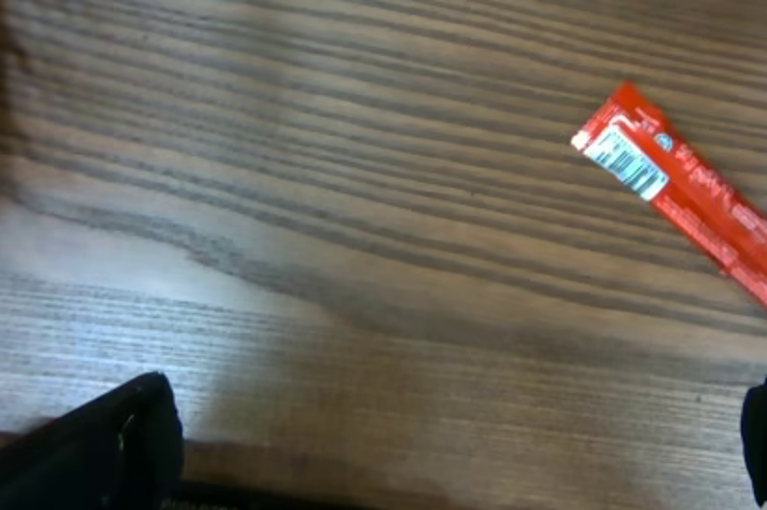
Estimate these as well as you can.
1. Is the slim red stick sachet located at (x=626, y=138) on the left or right of the gripper as seen in the photo?
right
2. How far is the slim red stick sachet in front of your fingers, counting only the gripper's forward direction, in centimetres?
16
